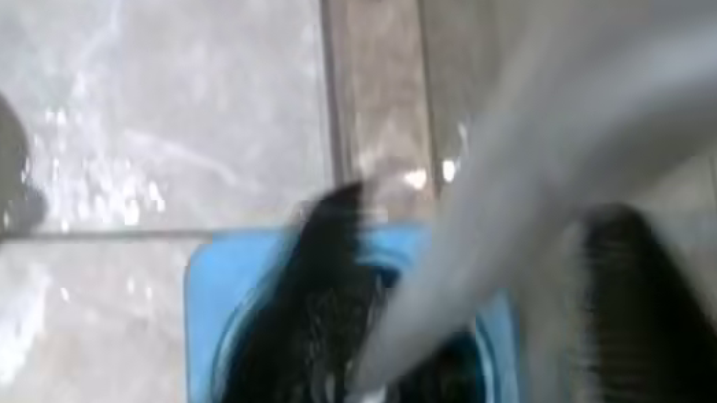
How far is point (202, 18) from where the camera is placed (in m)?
0.484

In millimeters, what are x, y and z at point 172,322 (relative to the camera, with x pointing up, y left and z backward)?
(-60, 91, -433)

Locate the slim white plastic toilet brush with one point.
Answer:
(524,174)

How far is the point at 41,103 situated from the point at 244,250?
236 mm

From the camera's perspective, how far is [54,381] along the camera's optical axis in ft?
1.365

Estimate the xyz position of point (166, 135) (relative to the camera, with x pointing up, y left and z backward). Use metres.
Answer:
(0.034, 0.098, -0.461)

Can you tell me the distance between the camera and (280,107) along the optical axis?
0.479m

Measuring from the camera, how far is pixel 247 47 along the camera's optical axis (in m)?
0.485

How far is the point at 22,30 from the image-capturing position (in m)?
0.464

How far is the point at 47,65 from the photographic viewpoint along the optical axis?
1.510 feet

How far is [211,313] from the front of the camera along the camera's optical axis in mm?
259

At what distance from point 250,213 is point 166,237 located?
0.143 ft

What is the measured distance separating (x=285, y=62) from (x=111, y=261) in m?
0.142

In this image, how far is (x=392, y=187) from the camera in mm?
418
